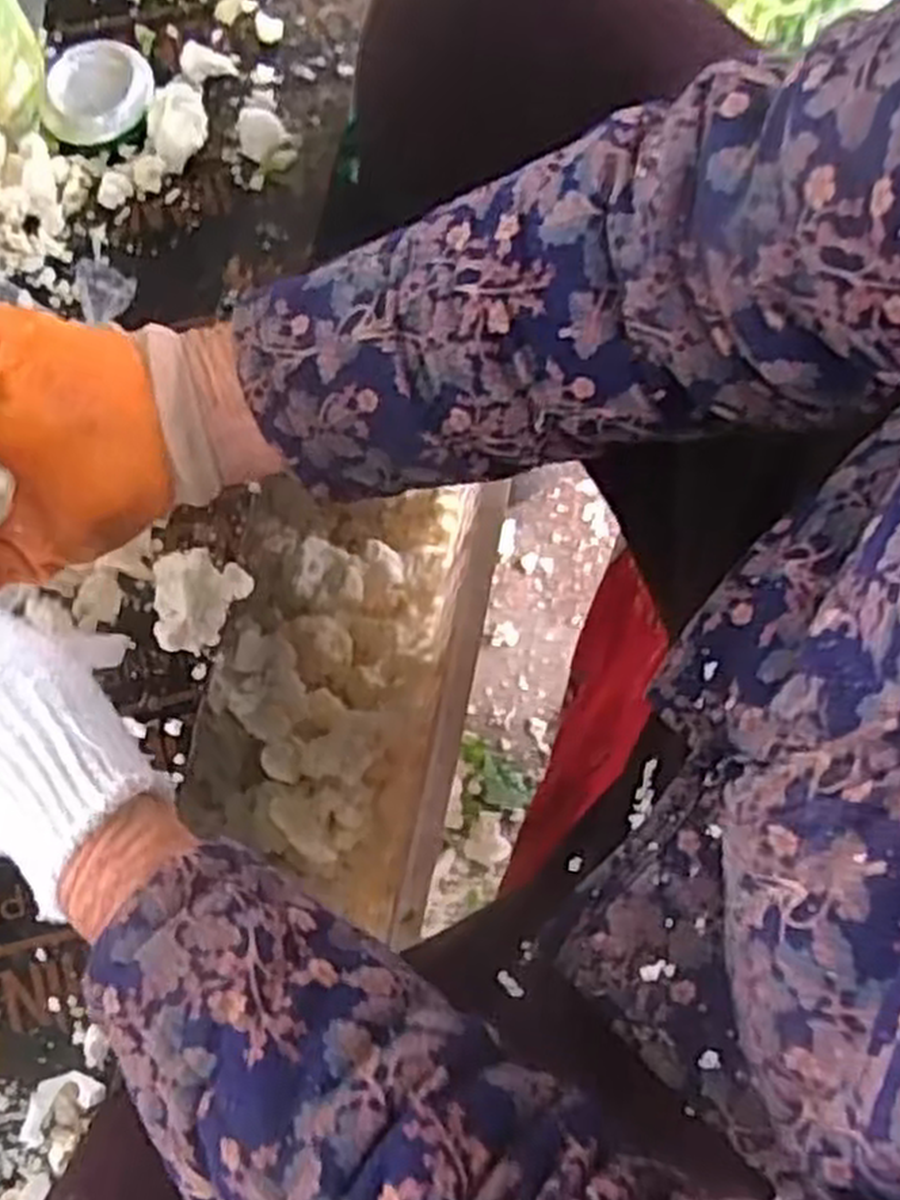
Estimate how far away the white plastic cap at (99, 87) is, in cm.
53.9
